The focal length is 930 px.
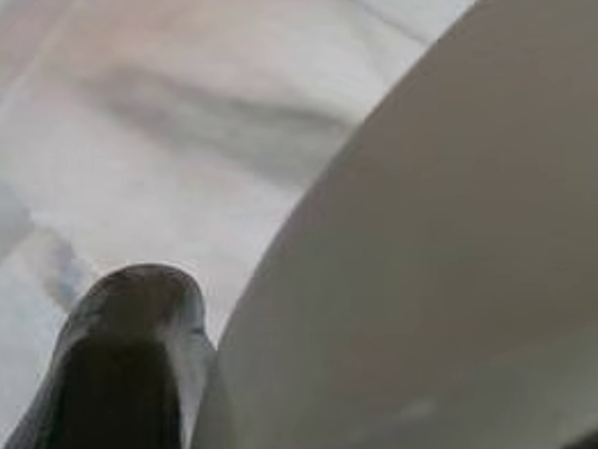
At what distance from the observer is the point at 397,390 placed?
0.224 feet

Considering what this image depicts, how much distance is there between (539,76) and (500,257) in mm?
14

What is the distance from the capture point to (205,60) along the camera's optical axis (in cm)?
67.5

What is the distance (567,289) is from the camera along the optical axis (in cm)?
6.7

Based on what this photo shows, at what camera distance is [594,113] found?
6.9cm

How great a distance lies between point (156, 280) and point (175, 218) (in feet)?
1.891

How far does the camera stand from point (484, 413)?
0.224ft

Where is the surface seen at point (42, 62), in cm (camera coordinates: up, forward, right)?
(11.8, 66.3, -18.7)

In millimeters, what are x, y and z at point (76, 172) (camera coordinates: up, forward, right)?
(37, 661, -161)

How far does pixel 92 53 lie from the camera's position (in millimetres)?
667

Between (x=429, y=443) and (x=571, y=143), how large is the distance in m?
0.024

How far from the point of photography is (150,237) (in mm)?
664

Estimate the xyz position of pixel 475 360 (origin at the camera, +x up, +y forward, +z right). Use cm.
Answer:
(-1.0, 6.8, 1.2)

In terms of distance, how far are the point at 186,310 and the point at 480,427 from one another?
31 mm

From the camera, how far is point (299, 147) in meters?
0.679

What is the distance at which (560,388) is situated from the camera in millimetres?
68
